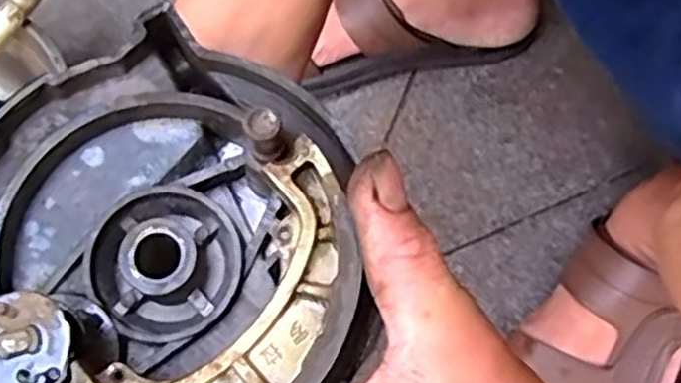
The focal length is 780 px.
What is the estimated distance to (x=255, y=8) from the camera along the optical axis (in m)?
0.332

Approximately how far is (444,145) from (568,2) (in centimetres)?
20.4

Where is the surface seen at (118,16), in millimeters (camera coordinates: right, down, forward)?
(-212, -166, 736)

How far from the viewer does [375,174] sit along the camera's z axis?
0.229 metres

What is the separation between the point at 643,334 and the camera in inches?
19.25

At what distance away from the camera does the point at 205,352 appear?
0.263 m

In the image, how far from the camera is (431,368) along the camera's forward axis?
221 mm

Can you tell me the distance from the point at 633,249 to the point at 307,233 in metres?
0.311

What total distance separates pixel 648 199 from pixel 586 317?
0.264 feet

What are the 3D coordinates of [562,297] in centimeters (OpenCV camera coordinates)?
(14.1, 6.8, 50.7)

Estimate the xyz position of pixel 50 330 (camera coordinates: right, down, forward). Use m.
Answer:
(-0.087, 0.042, 0.226)

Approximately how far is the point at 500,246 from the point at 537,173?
6.9 cm

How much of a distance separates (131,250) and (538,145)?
432 mm

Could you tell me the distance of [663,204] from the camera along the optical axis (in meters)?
0.465

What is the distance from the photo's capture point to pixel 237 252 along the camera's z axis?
0.904 ft

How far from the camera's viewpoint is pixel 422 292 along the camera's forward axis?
224 mm

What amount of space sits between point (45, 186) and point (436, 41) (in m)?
0.413

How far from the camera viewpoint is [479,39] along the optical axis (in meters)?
0.616
